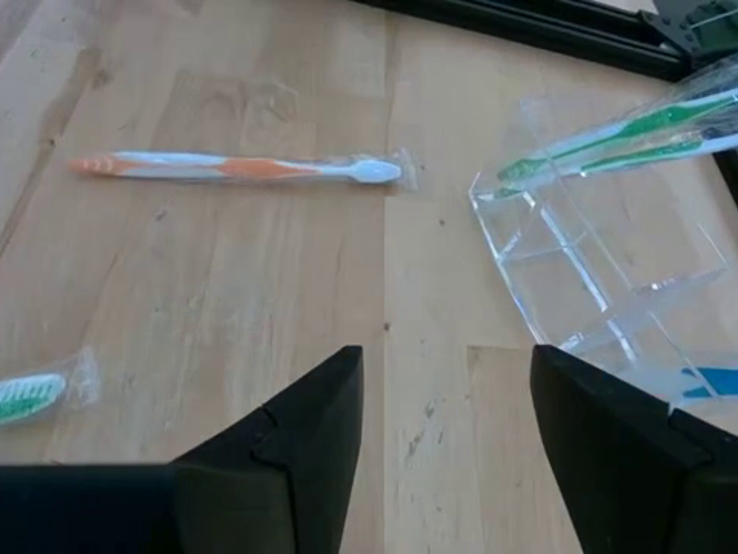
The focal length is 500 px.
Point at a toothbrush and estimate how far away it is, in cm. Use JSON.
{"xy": [122, 163], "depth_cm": 27.0}
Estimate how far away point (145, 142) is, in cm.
28.6
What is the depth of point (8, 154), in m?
0.259
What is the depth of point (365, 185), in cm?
31.3
